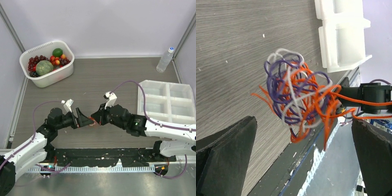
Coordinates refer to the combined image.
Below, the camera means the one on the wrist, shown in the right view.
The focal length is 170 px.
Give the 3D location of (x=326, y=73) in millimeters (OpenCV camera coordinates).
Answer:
(89, -67, 455)

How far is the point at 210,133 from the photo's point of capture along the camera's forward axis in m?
0.193

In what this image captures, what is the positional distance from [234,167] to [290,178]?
0.236 meters

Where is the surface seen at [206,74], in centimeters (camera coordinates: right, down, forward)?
(-9.4, -2.5, 19.0)

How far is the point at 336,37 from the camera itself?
0.518 metres

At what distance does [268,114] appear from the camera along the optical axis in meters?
0.268

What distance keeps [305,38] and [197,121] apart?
0.878 feet

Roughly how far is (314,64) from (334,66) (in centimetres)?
4.9

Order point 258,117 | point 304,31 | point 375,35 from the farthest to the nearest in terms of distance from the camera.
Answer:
point 375,35 → point 304,31 → point 258,117

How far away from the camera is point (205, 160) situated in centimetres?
7.5

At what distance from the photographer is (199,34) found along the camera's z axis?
0.183m

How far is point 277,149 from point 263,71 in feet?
0.428

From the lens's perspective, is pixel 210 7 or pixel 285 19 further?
pixel 285 19

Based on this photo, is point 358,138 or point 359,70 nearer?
point 358,138

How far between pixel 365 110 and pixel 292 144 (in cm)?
25.1

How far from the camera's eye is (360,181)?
782 millimetres

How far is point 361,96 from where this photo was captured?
0.463 m

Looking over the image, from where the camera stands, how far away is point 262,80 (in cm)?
25.9

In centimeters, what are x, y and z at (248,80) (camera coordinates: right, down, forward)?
(-6.2, -2.4, 23.6)

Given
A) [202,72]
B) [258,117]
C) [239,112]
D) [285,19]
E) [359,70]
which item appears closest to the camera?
[202,72]

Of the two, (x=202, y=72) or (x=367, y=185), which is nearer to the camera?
(x=367, y=185)

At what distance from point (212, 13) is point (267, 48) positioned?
8.9 centimetres

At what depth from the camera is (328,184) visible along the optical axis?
46.7 centimetres
